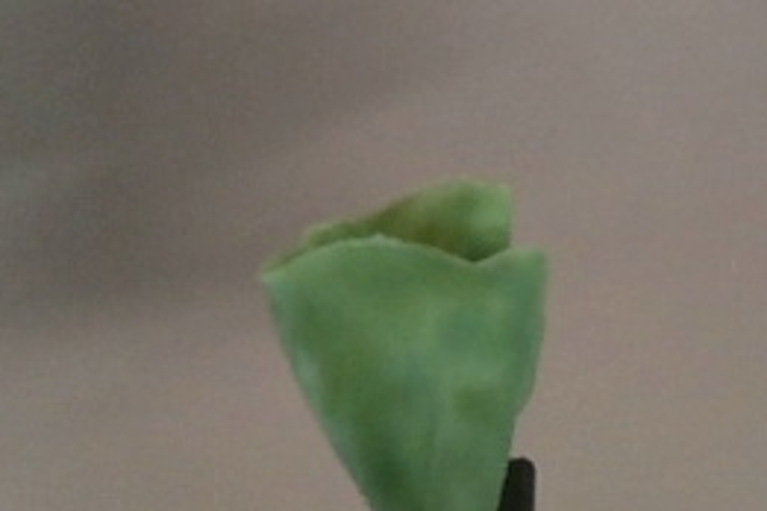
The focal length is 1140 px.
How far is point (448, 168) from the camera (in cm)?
32.3
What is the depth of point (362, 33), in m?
0.297
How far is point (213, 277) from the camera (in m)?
0.333
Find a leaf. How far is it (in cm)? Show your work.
Pixel: (421, 392)
Edge pixels: (336, 450), (542, 337)
Apparent size = √((542 - 336)² + (450 - 337)²) = 235 px
Physical size ≈ 2.7 cm
Distance from the camera = focal length × physical size / apparent size = 1140 × 2.7 / 235 = 13.1 cm
